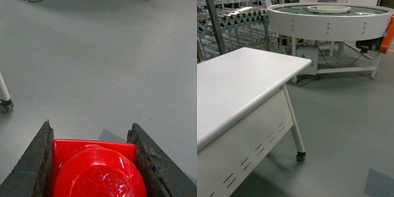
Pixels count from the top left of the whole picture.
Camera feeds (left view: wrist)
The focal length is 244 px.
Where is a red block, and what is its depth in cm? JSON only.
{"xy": [95, 182], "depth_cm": 6.8}
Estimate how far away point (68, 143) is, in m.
0.083
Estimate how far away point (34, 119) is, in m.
1.213
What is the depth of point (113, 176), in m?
0.070
